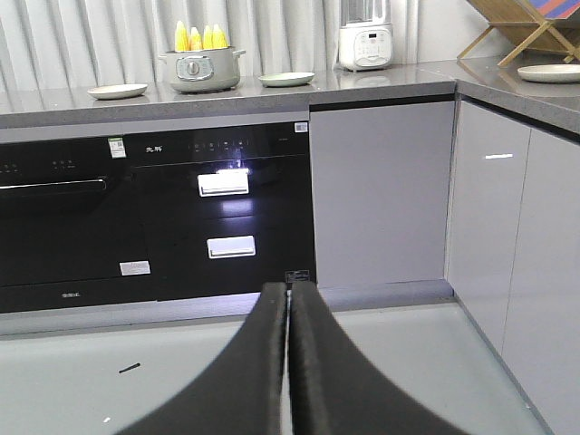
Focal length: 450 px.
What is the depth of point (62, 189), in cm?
147.5
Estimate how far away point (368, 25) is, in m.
1.741
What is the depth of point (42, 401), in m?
1.398
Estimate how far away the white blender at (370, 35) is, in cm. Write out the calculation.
Real size ≈ 20.5 cm
Edge pixels: (339, 35), (391, 35)
Size in pixels = 391 - 339 = 52 px
Distance = focal length * real size / size in pixels = 450 * 20.5 / 52 = 177.4 cm
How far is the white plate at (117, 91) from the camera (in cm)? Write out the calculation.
Real size ≈ 17.5 cm
Edge pixels: (89, 94), (144, 89)
Size in pixels = sqrt((144 - 89)^2 + (94 - 89)^2) = 55 px
Distance = focal length * real size / size in pixels = 450 * 17.5 / 55 = 143.2 cm
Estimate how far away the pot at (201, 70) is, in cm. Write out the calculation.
Real size ≈ 23.6 cm
Edge pixels: (166, 73), (237, 67)
Size in pixels = sqrt((237 - 166)^2 + (73 - 67)^2) = 71 px
Distance = focal length * real size / size in pixels = 450 * 23.6 / 71 = 149.6 cm
